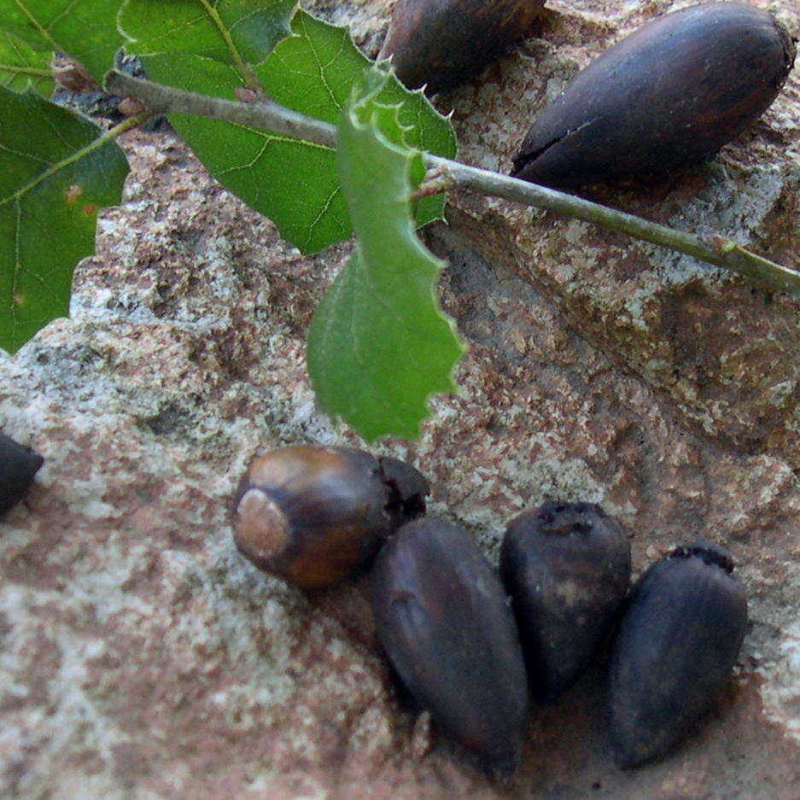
Estimate the actual length of the cluster of acorns seen at (487, 619).
Answer: 0.055 meters
From this vantage point, how far off is the green oak leaf seen at (380, 290)?
Answer: 0.180 meters
If I'm looking through this camera, how far away is the cluster of acorns seen at (487, 619)?
Answer: 0.185 meters
Determine the length of the green oak leaf seen at (380, 290).
Answer: 0.036 meters
how far the cluster of acorns seen at (487, 619) from the green oak leaf seen at (380, 290)
Answer: 0.036 meters
